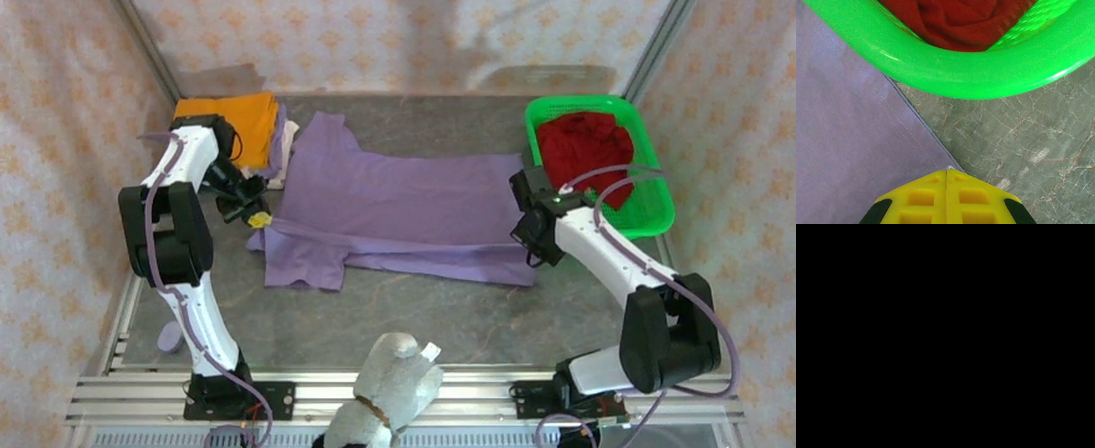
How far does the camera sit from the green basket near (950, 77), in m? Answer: I'd estimate 0.068 m.
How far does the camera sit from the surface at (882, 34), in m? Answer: I'd estimate 0.069 m.
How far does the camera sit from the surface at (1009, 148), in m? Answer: I'd estimate 0.164 m.
